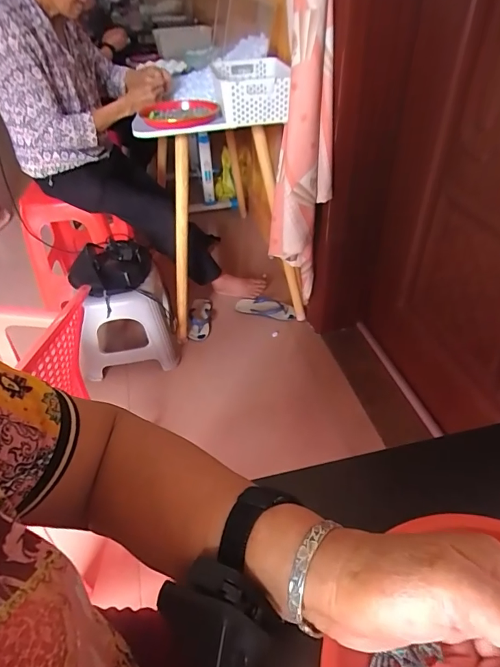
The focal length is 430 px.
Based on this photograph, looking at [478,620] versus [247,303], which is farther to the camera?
[247,303]

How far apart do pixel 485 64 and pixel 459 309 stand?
0.59 m

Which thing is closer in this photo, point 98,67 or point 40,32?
point 40,32

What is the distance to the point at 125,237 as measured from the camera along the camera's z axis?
144.3 cm

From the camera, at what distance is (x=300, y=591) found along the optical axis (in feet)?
0.69

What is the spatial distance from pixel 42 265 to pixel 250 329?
0.78 meters

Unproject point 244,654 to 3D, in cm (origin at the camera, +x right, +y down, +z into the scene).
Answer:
(-0.3, 15.1, 20.0)

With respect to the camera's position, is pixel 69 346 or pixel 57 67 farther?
pixel 57 67

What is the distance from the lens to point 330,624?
20.9 cm

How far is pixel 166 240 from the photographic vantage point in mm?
1470

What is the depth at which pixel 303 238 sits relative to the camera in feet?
4.04

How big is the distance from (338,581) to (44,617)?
155 mm

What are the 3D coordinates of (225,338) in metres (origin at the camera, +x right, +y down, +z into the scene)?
(-0.094, 0.020, 1.639)

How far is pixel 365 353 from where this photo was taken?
1469 mm

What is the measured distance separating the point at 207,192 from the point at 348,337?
1.31 metres

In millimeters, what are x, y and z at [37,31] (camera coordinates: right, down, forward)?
(-572, -811, 1145)

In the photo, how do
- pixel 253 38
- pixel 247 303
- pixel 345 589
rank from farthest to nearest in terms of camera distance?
pixel 247 303
pixel 253 38
pixel 345 589

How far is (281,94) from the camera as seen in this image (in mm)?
1092

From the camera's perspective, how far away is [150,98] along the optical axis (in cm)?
129.0

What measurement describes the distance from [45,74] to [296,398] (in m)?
1.23

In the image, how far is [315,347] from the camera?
1572mm

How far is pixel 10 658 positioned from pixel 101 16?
285.7cm

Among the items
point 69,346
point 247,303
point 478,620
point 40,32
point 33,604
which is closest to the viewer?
point 478,620
